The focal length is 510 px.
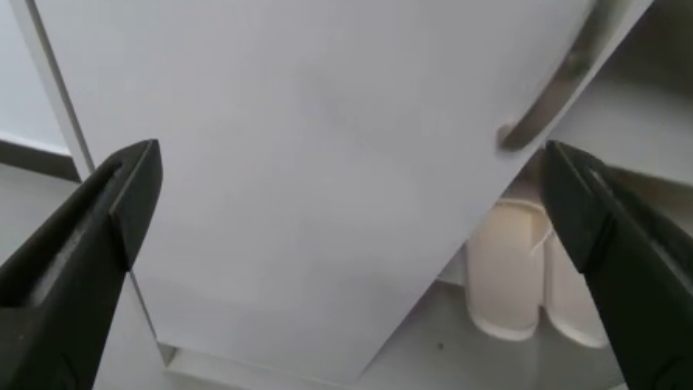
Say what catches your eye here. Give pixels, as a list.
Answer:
- metal handle [571, 59]

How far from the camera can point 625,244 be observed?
93 millimetres

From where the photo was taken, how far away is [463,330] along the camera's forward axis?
62.5 cm

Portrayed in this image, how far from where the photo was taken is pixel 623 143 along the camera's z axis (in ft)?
1.11

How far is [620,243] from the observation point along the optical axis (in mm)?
94

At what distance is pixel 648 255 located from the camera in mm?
87

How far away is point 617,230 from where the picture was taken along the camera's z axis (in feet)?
0.32
